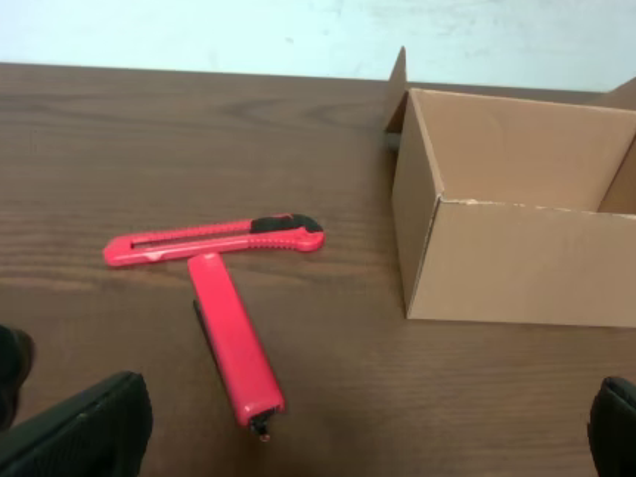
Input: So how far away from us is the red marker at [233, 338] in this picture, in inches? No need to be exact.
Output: Roughly 10 inches
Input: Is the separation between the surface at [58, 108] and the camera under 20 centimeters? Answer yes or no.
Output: No
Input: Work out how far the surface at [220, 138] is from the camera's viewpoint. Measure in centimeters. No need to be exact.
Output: Roughly 47 centimeters
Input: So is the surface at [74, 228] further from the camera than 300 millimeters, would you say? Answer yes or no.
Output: Yes
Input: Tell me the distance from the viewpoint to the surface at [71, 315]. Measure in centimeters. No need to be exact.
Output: Roughly 30 centimeters
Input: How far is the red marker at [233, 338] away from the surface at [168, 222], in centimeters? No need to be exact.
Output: Roughly 16 centimeters
